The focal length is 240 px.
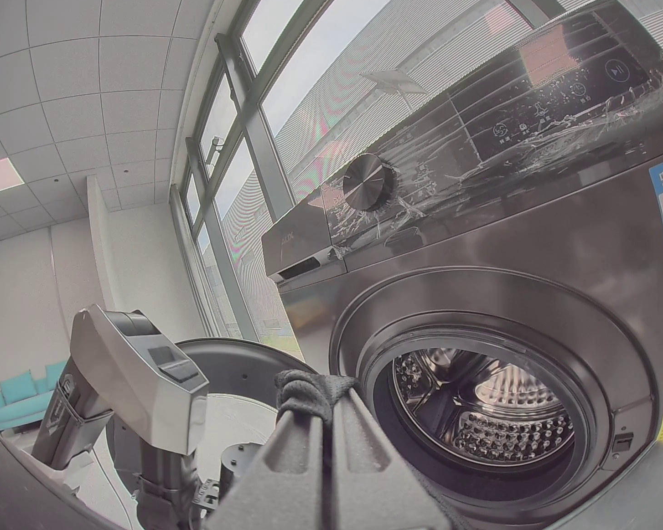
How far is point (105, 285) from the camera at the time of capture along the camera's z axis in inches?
87.93

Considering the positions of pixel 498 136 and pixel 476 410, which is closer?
pixel 498 136

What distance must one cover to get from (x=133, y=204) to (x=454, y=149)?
4.789 meters

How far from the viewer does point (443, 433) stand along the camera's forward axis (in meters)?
0.432

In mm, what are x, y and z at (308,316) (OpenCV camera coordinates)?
(-39, 91, 407)

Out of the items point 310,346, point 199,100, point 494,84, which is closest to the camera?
point 494,84

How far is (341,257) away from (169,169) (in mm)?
3888

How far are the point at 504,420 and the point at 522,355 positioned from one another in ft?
1.209

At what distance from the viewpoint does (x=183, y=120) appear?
223.0cm

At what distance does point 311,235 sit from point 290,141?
1278mm

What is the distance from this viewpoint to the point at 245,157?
5.959ft

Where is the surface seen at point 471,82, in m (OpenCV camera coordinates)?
(0.118, -0.150, 0.147)

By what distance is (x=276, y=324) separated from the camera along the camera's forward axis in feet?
6.791

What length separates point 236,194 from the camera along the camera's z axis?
6.779 ft

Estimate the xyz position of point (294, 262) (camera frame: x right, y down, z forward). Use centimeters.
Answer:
(-5.8, -0.4, 37.3)

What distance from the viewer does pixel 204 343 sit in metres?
0.335

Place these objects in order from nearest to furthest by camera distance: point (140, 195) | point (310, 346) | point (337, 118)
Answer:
point (310, 346) → point (337, 118) → point (140, 195)

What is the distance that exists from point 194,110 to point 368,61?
7.816ft

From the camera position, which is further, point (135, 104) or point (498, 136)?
point (135, 104)

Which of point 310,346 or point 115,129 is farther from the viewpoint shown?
point 115,129

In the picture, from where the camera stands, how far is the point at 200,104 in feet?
6.957

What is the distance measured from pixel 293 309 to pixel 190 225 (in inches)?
151.68

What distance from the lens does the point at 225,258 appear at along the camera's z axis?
8.363 feet
